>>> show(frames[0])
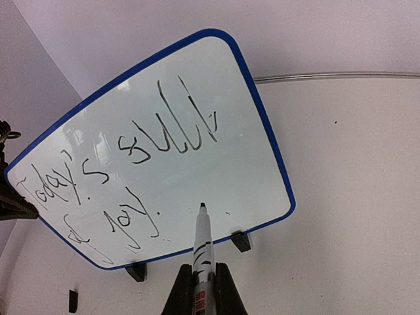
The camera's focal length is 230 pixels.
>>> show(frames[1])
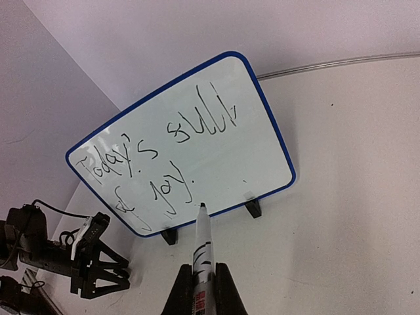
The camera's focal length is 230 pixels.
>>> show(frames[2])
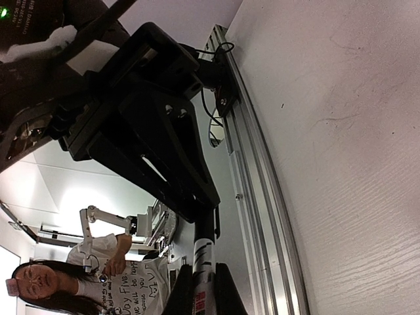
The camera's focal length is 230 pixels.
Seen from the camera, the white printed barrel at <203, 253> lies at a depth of 0.10 m.
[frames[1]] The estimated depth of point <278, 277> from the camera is 0.26 m.
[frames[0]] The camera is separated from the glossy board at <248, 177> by 0.21 m.
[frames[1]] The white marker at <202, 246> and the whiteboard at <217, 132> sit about 0.18 m from each other.
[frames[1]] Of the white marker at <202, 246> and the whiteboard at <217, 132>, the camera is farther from the whiteboard.
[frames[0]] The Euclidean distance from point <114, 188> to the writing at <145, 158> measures 0.05 m.
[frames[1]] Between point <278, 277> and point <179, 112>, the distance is 0.25 m.
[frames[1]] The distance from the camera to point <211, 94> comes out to 0.25 m.
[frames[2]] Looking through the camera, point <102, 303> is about 0.78 m away.
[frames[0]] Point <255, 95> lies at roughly 0.17 m from the camera.
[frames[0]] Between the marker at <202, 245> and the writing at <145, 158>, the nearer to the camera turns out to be the marker.
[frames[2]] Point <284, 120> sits 0.30 m from the camera.
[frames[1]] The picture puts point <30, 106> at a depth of 0.61 m.
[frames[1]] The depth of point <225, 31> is 0.52 m.
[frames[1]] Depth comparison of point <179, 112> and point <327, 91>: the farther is point <327, 91>.
